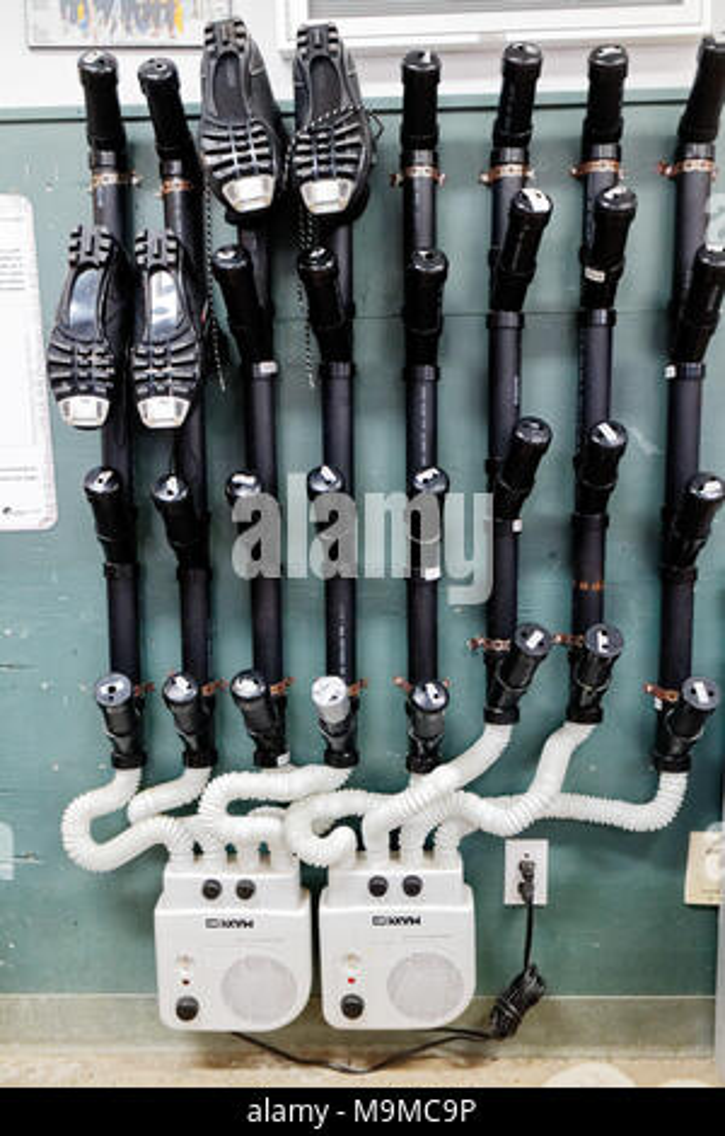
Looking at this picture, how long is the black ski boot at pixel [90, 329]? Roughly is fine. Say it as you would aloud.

one foot

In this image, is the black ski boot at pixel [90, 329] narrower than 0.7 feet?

yep

